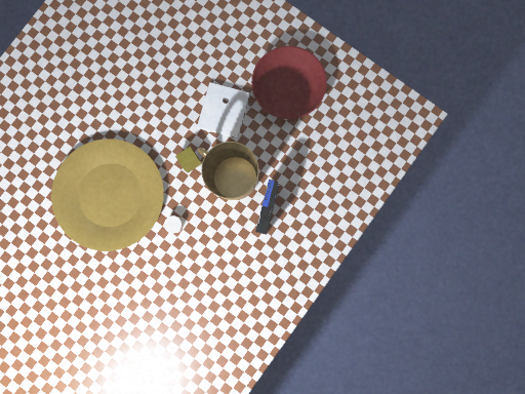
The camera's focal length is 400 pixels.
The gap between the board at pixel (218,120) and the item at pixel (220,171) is 3.7 centimeters.
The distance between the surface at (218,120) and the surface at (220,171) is 10.5 centimeters.
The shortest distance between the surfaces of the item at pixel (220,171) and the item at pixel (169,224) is 9.1 centimeters.
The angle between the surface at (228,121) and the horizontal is 0 deg.
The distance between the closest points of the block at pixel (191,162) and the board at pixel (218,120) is 4.6 centimeters.
